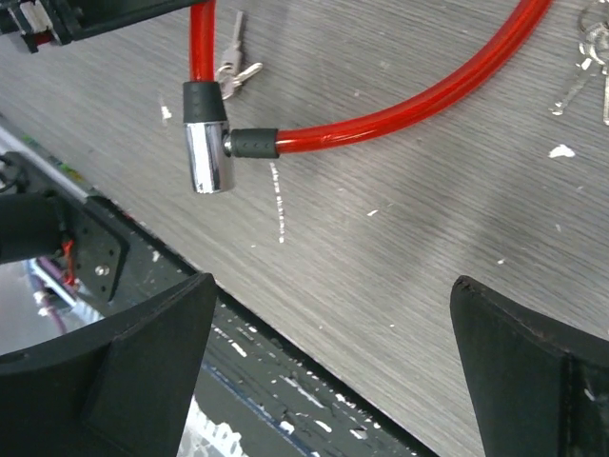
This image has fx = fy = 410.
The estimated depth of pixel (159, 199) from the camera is 352 mm.
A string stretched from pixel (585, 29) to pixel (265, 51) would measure 184 mm.
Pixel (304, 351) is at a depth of 296 mm.
